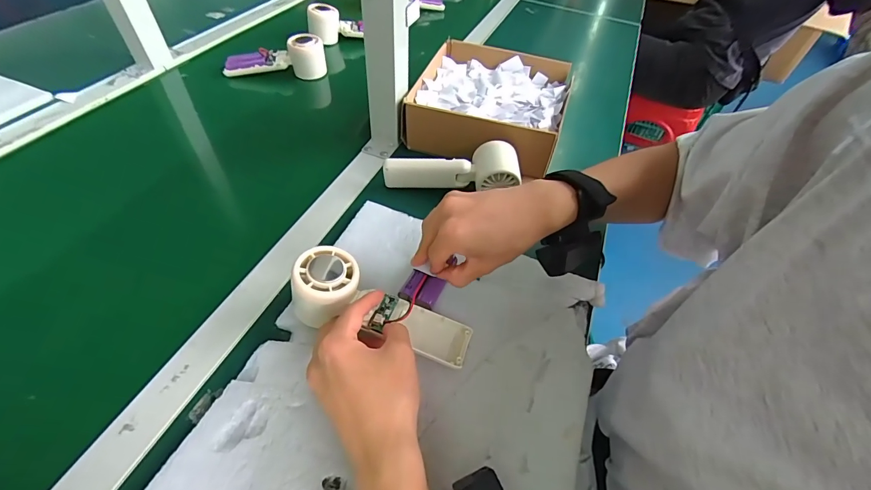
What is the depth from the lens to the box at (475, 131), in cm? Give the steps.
Opposite edges: (403, 98), (559, 132)
Physical span across the line of sight ≈ 23.5 cm
Apparent span = √((559 - 403)² + (132 - 98)²) = 160 px
Focal length ≈ 390 px
Depth = focal length · physical span / apparent span = 390 · 23.5 / 160 = 57.3 cm
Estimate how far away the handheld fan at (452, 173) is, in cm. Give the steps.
Opposite edges: (383, 179), (519, 162)
Physical span across the line of sight ≈ 17.0 cm
Apparent span = √((519 - 383)² + (179 - 162)²) = 137 px
Depth = focal length · physical span / apparent span = 390 · 17.0 / 137 = 48.4 cm
